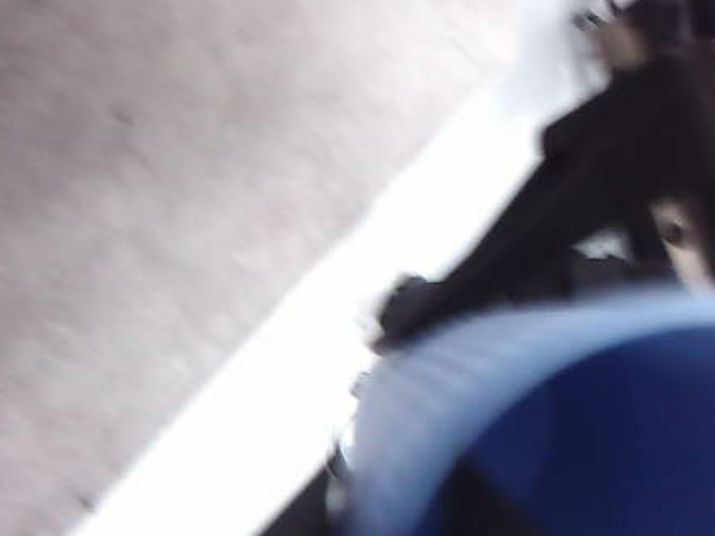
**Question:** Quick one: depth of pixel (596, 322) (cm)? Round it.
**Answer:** Around 10 cm.

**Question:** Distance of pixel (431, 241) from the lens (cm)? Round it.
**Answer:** It's 56 cm away.

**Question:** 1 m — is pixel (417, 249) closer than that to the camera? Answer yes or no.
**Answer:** Yes.

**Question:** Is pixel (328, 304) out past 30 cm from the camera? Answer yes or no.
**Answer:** Yes.

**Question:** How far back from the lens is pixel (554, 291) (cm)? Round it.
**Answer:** Somewhere near 22 cm.

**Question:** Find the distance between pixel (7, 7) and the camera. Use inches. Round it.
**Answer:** 11 in.

